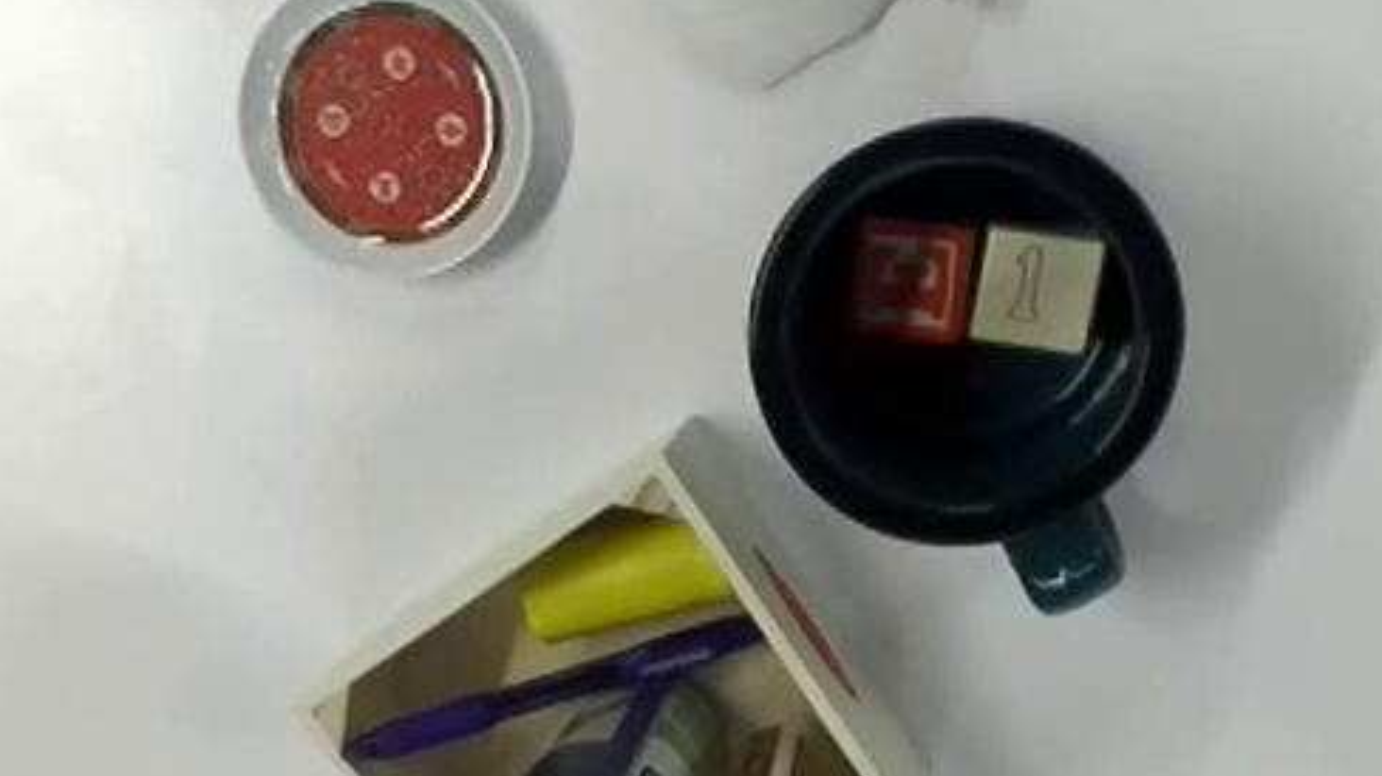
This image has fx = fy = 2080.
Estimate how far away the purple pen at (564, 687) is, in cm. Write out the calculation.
Physical span ≈ 12.4 cm
Edges: (348, 755), (756, 628)
Span in the image = √((756 − 348)² + (755 − 628)²) = 427 px
Distance = focal length × physical span ÷ span in the image = 2080 × 12.4 ÷ 427 = 60.4 cm
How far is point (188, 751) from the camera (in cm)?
66.7
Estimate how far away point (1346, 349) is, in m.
0.57
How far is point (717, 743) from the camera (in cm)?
61.9
